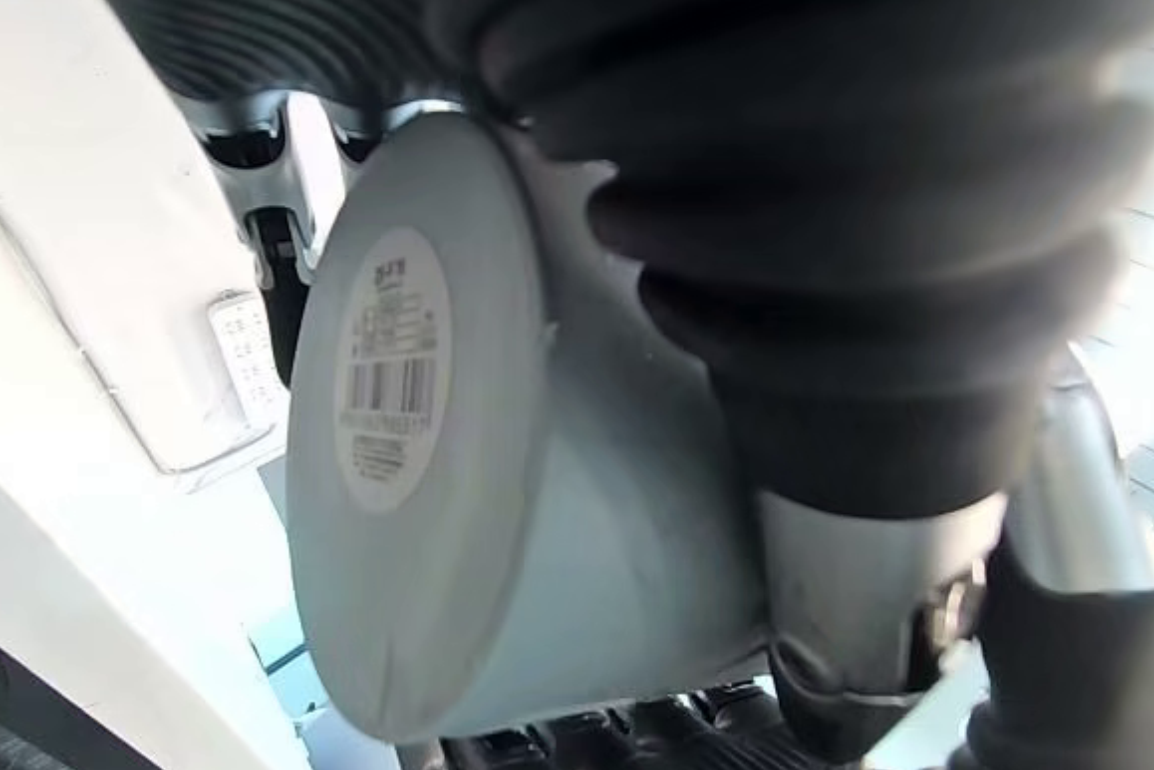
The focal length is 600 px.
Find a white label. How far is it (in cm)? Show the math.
Pixel: (397, 334)
Opposite edges: (387, 510), (399, 229)
Span in the image = sqrt((399 - 387)^2 + (510 - 229)^2) = 281 px
Physical span: about 3.9 cm
Depth = focal length * physical span / span in the image = 600 * 3.9 / 281 = 8.3 cm
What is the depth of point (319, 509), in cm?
9.6
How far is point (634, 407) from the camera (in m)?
0.069
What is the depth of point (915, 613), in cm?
7.1
